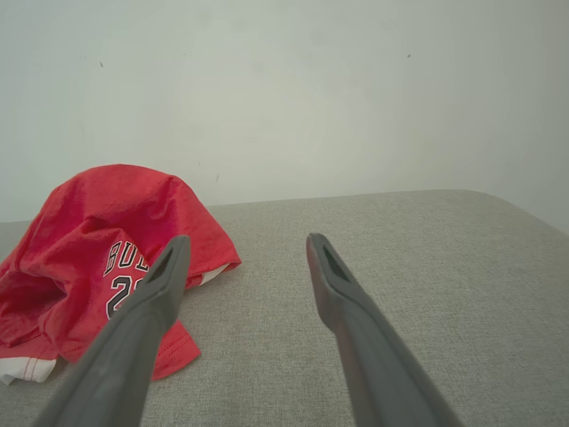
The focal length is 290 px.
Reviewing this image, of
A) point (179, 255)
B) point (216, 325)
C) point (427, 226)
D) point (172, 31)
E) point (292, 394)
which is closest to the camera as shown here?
point (179, 255)

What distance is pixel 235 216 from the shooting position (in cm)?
42.4

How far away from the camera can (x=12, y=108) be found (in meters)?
0.57

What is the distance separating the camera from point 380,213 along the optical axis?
0.42 meters

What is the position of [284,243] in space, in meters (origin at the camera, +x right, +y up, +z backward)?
(0.001, -0.036, -0.346)

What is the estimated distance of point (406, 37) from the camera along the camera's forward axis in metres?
0.55

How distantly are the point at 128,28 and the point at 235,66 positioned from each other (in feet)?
0.67

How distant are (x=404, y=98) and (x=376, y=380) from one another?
61.8cm

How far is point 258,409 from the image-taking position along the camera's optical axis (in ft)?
0.58

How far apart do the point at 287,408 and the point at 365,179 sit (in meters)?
0.53

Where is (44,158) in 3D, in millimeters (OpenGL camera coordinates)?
(-534, 126, -607)

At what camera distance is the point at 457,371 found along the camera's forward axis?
198 mm

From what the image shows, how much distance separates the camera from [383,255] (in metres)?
0.32

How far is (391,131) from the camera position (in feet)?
1.99

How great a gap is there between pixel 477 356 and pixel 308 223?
0.23m

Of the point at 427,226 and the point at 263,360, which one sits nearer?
the point at 263,360

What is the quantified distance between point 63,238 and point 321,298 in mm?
206

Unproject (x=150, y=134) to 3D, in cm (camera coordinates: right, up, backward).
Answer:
(-27.8, 16.4, -59.7)

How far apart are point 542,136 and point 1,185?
1182mm

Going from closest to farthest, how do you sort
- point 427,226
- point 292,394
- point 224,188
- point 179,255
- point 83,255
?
point 179,255 < point 292,394 < point 83,255 < point 427,226 < point 224,188

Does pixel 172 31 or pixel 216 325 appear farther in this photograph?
pixel 172 31

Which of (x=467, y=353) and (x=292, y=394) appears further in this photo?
(x=467, y=353)

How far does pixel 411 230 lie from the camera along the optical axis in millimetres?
368
